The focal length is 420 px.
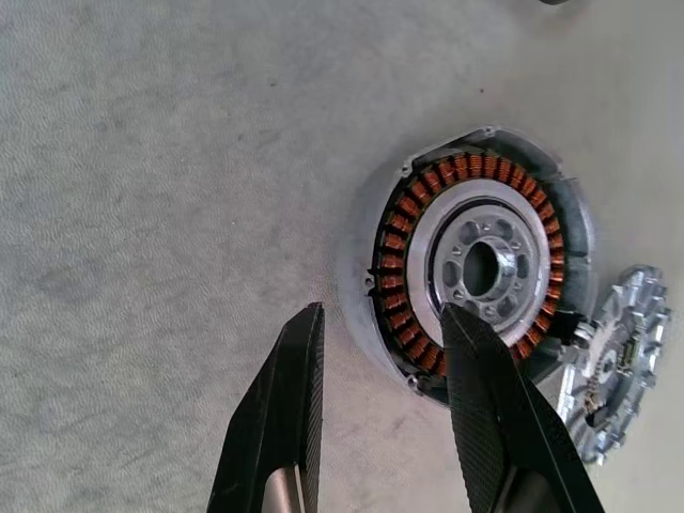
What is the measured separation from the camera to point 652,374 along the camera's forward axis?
0.199 meters

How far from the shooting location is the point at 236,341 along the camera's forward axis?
0.121m

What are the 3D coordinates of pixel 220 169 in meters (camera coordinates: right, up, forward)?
(-0.033, 0.024, 0.117)

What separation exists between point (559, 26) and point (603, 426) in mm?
172

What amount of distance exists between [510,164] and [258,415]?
4.63 inches

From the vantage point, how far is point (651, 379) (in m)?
0.198

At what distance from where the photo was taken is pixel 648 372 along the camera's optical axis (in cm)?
19.7

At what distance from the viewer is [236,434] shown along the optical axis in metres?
0.063

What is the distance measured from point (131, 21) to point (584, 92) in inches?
6.69

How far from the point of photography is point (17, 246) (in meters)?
0.098

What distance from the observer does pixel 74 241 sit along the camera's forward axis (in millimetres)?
103

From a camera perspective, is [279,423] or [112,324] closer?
[279,423]

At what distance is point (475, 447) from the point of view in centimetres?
7.3

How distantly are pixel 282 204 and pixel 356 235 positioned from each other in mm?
25

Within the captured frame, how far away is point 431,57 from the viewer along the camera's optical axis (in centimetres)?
14.3

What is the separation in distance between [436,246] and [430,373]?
38 mm

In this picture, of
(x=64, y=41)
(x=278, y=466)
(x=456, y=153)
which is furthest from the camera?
(x=456, y=153)

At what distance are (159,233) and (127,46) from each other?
0.048m

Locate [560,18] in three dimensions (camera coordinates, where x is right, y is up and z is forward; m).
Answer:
(0.090, 0.095, 0.168)

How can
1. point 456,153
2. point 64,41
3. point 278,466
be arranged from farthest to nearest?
point 456,153 → point 64,41 → point 278,466

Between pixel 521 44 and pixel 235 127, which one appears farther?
pixel 521 44

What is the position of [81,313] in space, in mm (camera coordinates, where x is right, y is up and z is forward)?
(-64, -15, 104)

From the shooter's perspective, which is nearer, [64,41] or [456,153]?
[64,41]
